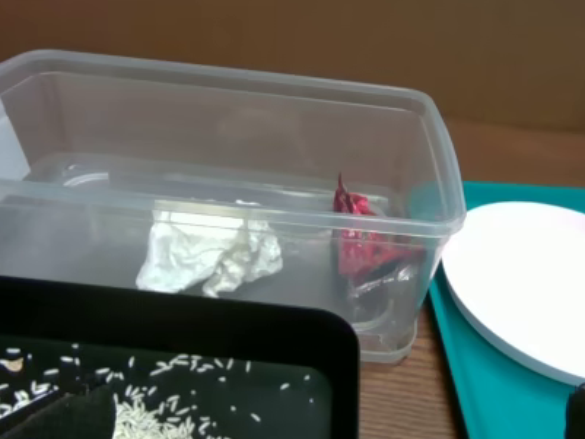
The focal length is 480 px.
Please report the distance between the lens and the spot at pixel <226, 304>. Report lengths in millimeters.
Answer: Approximately 262 mm.
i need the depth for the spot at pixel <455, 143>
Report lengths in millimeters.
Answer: Approximately 533 mm.
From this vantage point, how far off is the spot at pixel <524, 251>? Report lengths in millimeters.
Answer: Approximately 367 mm.
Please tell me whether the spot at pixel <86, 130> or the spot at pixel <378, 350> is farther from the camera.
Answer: The spot at pixel <86, 130>.
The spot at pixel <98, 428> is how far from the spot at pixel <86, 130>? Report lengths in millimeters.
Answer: Approximately 372 mm.
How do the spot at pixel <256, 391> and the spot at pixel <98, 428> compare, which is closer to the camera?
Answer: The spot at pixel <98, 428>.
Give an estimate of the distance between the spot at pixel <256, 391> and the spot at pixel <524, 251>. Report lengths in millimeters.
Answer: Approximately 242 mm.
